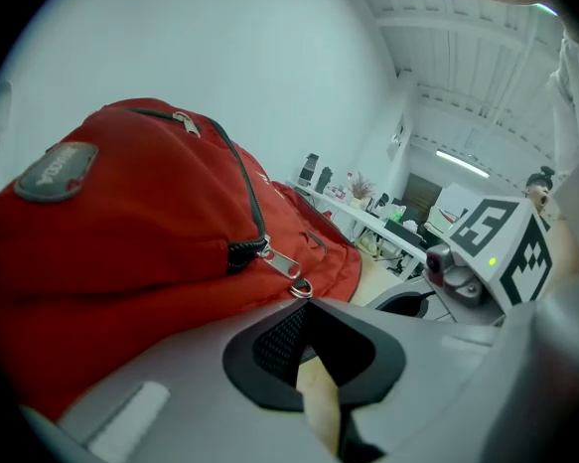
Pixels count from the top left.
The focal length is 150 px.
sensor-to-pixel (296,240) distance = 151 mm
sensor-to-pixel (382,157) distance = 1604 mm
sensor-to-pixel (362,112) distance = 1250 mm
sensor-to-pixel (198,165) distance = 70 mm
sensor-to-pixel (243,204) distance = 109 mm
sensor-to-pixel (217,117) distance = 625 mm
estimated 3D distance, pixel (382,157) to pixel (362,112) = 640 mm
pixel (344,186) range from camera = 997 mm
